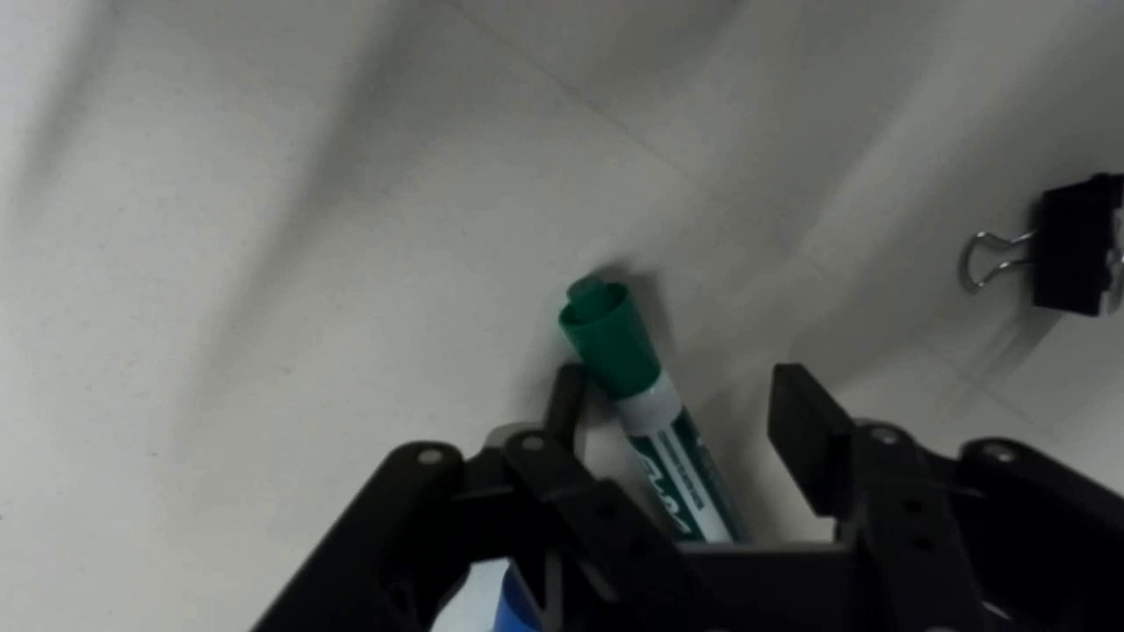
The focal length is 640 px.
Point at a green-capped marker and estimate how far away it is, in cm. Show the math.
Location: (672, 448)
Opposite edges: (622, 428), (680, 400)
Apparent span = √((680 − 622)² + (428 − 400)²) = 64 px
Physical span ≈ 1.6 cm
Depth = focal length × physical span / apparent span = 640 × 1.6 / 64 = 16.0 cm
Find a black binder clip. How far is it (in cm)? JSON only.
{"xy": [1077, 246], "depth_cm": 16.1}
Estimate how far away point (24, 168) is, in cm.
12.6
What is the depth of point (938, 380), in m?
0.18
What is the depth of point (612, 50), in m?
0.14
